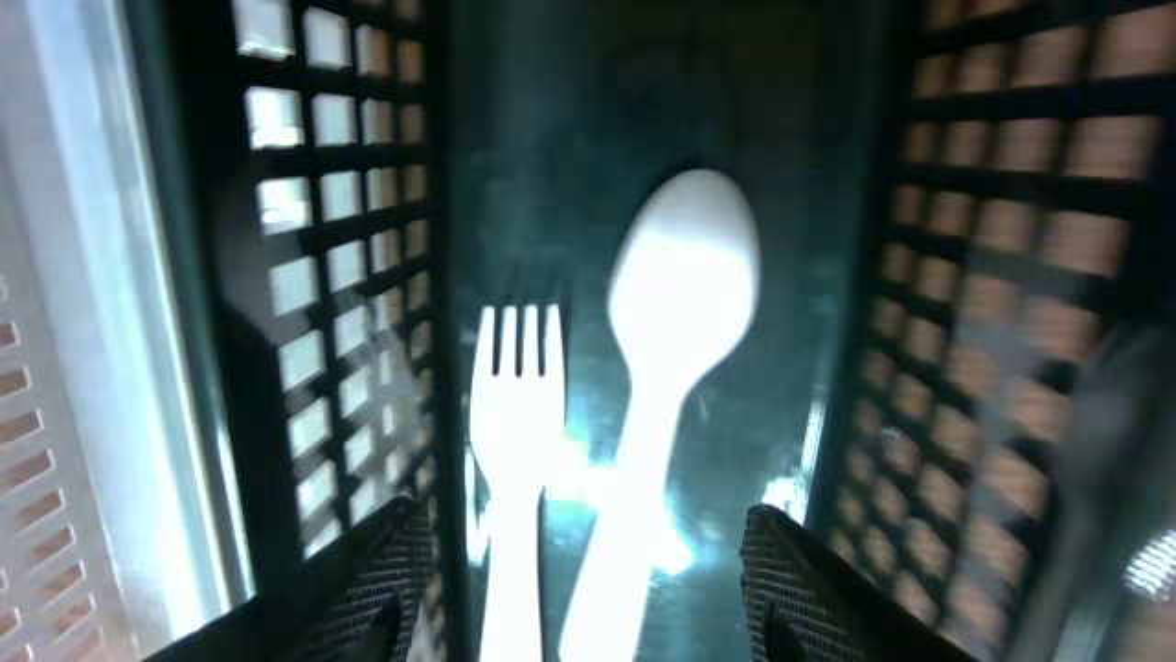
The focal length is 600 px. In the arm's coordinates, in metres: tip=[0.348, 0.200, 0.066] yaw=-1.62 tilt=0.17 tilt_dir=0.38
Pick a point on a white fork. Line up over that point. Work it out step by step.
White fork: pixel (517, 394)
Where the gripper would land: (601, 387)
Gap right in the picture ≈ -0.023 m
Gap up in the picture ≈ -0.002 m
Picture right, in the arm's axes = (cos(yaw), sin(yaw)) = (cos(-1.62), sin(-1.62)) = (-0.049, -0.999)
Picture up, in the arm's axes = (-sin(yaw), cos(yaw)) = (0.999, -0.049)
Move = gap right × picture right + gap up × picture up = -0.023 × (-0.049, -0.999) + (-0.002) × (0.999, -0.049) = (-0.001, 0.023) m
Goal = tip + move = (0.348, 0.200) + (-0.001, 0.023) = (0.347, 0.223) m
Length of the move = √((-0.001)² + 0.023²) = 0.023 m
Lined up before the move (within 0.02 m)? 0.023 ≥ 0.02, so no
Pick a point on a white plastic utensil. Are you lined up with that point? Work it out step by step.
White plastic utensil: pixel (704, 219)
Where the gripper would land: (601, 387)
Gap right in the picture ≈ 0.024 m
Gap up in the picture ≈ 0.046 m
Picture right, in the arm's axes = (cos(yaw), sin(yaw)) = (cos(-1.62), sin(-1.62)) = (-0.049, -0.999)
Picture up, in the arm's axes = (-sin(yaw), cos(yaw)) = (0.999, -0.049)
Move = gap right × picture right + gap up × picture up = 0.024 × (-0.049, -0.999) + 0.046 × (0.999, -0.049) = (0.045, -0.026) m
Goal = tip + move = (0.348, 0.200) + (0.045, -0.026) = (0.393, 0.174) m
Length of the move = √(0.045² + (-0.026)²) = 0.052 m
Lined up (within 0.02 m)? 0.052 ≥ 0.02, so no
